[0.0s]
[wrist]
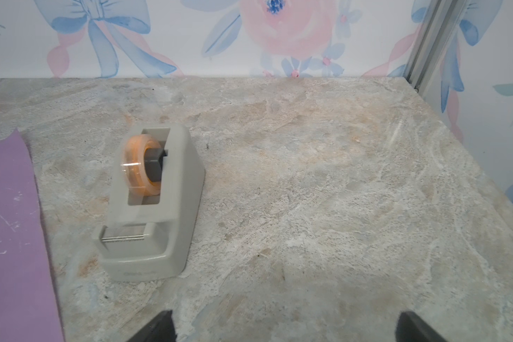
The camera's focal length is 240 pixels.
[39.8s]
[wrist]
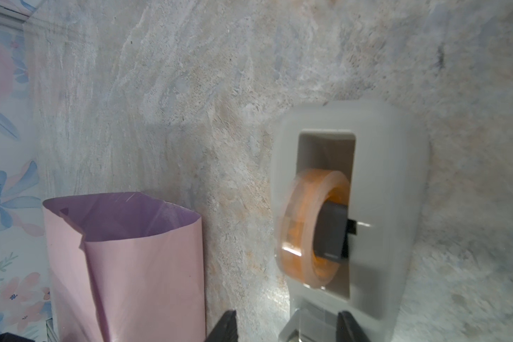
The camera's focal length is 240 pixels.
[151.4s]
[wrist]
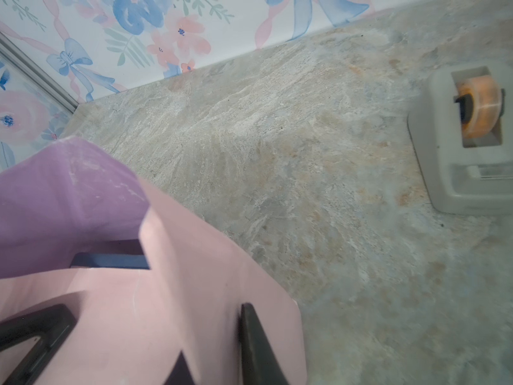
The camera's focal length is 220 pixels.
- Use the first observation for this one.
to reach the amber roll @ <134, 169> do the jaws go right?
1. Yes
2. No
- 2
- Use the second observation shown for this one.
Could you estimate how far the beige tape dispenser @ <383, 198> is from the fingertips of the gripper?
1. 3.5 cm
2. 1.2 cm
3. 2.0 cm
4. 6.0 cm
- 4
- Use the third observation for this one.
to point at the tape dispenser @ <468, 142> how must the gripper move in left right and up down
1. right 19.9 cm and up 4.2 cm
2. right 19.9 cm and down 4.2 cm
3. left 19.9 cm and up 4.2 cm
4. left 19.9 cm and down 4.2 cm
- 1
